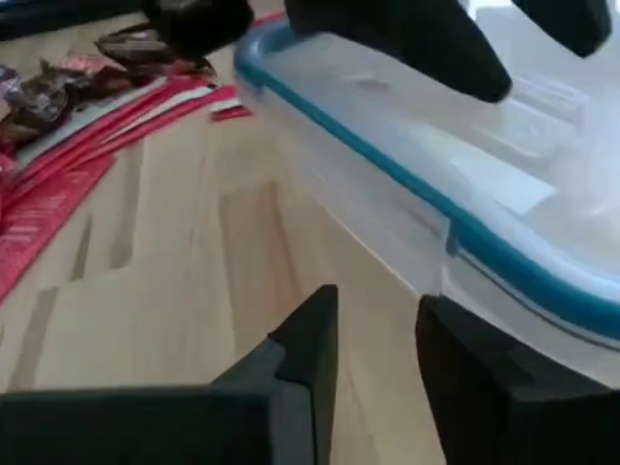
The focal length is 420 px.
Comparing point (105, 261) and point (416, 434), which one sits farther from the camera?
point (105, 261)

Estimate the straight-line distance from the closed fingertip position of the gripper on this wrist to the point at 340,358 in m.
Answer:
0.051

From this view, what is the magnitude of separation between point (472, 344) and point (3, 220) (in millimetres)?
259

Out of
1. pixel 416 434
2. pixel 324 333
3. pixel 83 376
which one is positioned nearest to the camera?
pixel 324 333

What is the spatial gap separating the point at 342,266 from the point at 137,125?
0.193m

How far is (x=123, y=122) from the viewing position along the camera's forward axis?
0.961ft

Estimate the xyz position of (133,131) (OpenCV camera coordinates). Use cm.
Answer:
(-11.8, -6.8, 29.1)

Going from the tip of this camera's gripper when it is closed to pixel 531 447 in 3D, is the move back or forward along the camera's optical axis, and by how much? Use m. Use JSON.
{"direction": "back", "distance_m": 0.058}

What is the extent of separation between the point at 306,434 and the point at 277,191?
173 mm

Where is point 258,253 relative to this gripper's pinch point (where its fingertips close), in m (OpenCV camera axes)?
(-0.043, -0.009, 0.087)

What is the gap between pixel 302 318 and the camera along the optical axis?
8.4cm

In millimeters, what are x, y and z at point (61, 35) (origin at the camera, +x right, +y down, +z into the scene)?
(-265, -211, 469)

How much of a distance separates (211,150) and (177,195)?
0.043 m

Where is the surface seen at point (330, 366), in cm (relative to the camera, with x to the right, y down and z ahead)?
(0.4, 2.6, 8.1)

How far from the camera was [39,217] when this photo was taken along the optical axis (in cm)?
23.9

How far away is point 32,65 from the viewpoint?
0.420 meters

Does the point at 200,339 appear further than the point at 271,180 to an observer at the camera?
No

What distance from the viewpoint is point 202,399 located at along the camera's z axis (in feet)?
0.117

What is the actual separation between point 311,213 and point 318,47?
0.250ft

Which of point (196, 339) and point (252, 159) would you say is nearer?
point (196, 339)

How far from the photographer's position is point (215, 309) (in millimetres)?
177

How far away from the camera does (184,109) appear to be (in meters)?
0.304

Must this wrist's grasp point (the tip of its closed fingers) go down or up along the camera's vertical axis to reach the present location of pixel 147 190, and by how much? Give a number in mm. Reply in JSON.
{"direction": "up", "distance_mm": 43}

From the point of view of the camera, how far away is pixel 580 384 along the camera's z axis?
0.183ft

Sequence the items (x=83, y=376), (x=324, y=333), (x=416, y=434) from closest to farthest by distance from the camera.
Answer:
1. (x=324, y=333)
2. (x=416, y=434)
3. (x=83, y=376)

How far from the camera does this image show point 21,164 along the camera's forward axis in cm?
26.6

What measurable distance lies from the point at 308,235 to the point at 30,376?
12.3 centimetres
